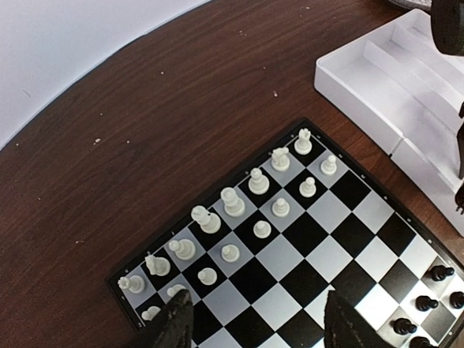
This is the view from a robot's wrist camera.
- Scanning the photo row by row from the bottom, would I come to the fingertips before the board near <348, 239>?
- yes
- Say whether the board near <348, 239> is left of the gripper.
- no
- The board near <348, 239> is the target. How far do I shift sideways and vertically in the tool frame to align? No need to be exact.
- right 0.08 m, down 0.07 m
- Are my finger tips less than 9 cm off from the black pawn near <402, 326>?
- no
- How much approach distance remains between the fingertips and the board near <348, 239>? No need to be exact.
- about 0.12 m
